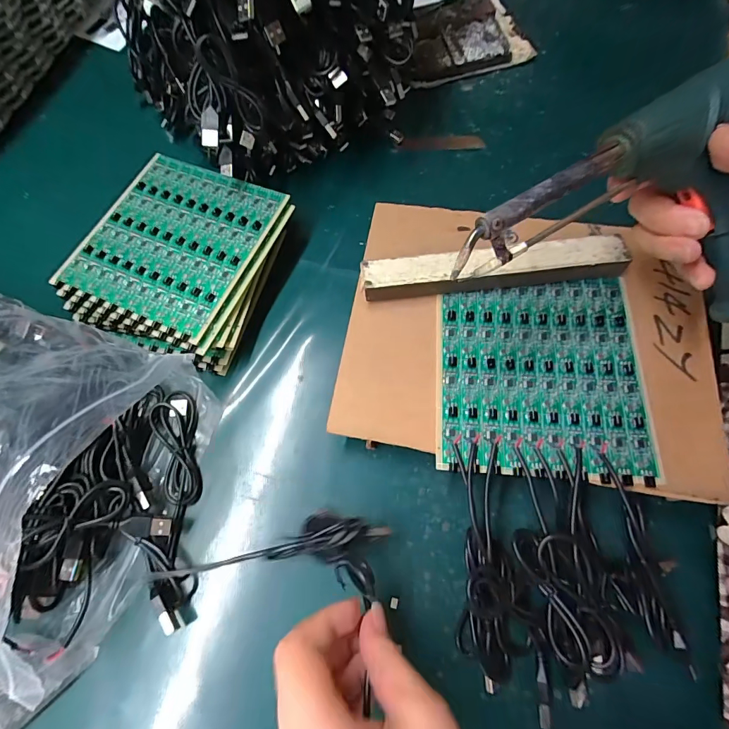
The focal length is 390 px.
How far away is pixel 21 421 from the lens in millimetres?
197

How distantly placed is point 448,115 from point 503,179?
10.9 cm

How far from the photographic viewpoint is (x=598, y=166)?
0.679 ft

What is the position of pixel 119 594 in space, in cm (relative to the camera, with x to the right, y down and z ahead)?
(-16.3, 15.3, 26.2)

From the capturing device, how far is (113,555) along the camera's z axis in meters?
0.284

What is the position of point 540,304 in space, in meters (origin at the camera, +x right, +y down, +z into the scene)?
(0.134, -0.046, 0.301)

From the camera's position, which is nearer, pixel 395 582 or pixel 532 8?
pixel 395 582

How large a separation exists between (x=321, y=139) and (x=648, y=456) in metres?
0.395

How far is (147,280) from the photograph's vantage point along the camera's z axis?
1.047 feet

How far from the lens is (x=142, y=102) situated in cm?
46.0

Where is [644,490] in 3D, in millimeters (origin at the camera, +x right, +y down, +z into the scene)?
(175, 79, 246)

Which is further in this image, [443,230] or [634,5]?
[634,5]

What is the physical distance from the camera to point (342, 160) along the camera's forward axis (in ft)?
1.365

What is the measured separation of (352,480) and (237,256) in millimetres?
202

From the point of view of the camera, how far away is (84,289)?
12.56 inches

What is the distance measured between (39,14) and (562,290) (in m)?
0.667

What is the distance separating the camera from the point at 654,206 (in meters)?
0.240

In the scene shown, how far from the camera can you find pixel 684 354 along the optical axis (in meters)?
0.281

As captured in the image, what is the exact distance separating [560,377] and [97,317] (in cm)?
35.9

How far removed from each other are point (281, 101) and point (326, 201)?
0.299ft

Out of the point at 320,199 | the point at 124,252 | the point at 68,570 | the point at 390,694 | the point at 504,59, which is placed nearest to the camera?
the point at 390,694

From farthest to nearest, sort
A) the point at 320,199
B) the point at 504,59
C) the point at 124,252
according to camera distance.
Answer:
the point at 504,59
the point at 320,199
the point at 124,252

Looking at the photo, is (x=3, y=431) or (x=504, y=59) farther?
(x=504, y=59)
